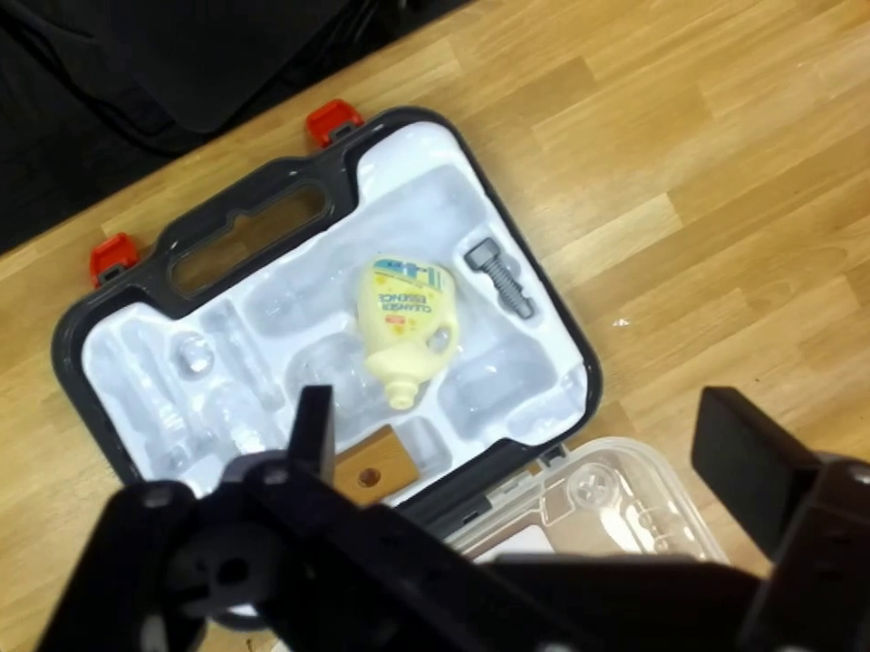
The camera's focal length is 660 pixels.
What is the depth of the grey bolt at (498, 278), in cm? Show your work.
Physical span ≈ 5.5 cm
Endpoints: (475, 244), (525, 319)
Span in the image = √((525 - 475)² + (319 - 244)²) = 90 px
Distance = focal length × physical span / span in the image = 660 × 5.5 / 90 = 40.3 cm
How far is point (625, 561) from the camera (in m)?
0.097
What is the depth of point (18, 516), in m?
0.437
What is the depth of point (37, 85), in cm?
117.6
